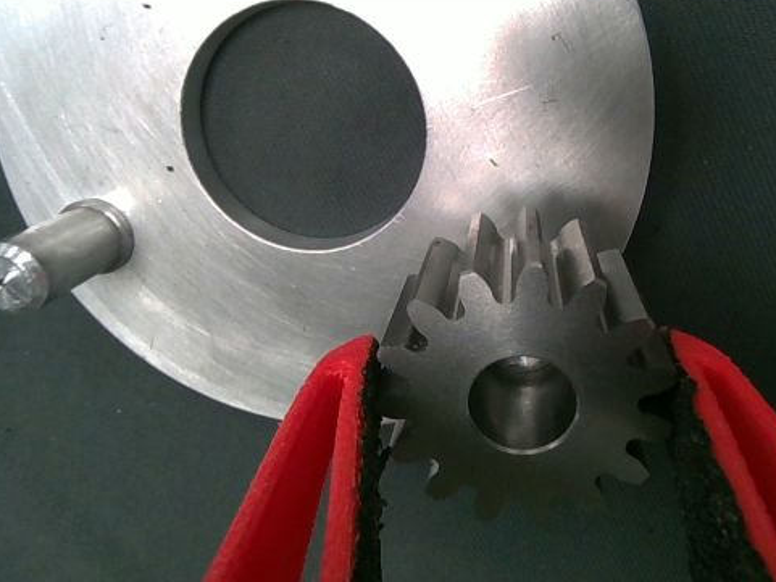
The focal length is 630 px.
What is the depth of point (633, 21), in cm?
11.5
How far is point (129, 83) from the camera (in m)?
0.13
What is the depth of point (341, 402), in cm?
7.7
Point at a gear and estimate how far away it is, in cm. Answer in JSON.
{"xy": [525, 352], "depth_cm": 8.3}
